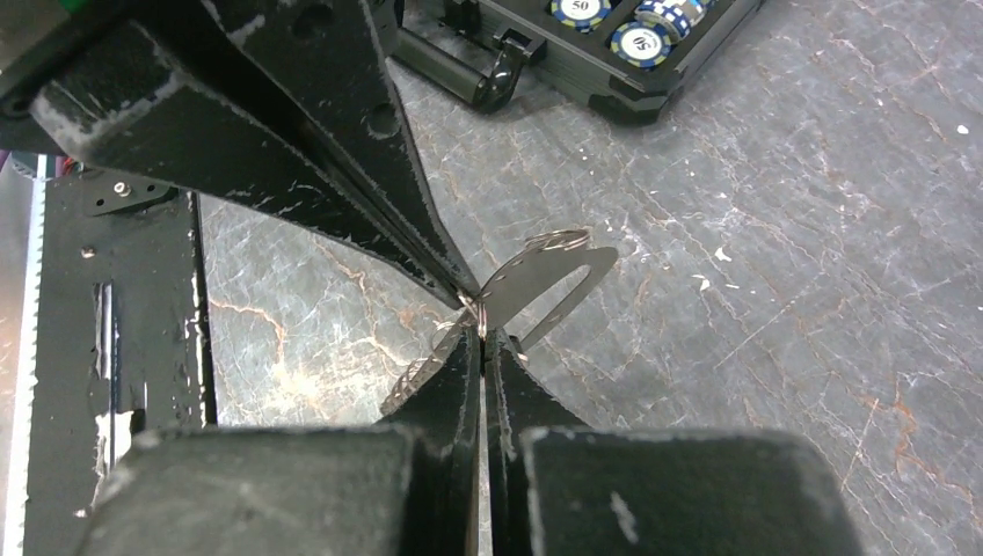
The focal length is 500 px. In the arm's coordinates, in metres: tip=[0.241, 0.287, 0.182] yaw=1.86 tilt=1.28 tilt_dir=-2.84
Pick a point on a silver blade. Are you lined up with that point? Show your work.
Silver blade: at (35, 231)
Going straight down, the gripper lands at: (504, 413)
Offset right in the image ≈ -0.358 m
Offset up in the image ≈ 0.140 m
Image right, in the arm's axes = (cos(yaw), sin(yaw)) = (cos(1.86), sin(1.86)) = (-0.285, 0.958)
Image up, in the arm's axes = (-sin(yaw), cos(yaw)) = (-0.958, -0.285)
Move = offset right × image right + offset up × image up = -0.358 × (-0.285, 0.958) + 0.140 × (-0.958, -0.285) = (-0.032, -0.383) m
New position = tip + move = (0.241, 0.287) + (-0.032, -0.383) = (0.209, -0.096) m
Length of the move = √((-0.032)² + (-0.383)²) = 0.384 m
Lined up (within 0.02 m)? 0.384 ≥ 0.02, so no
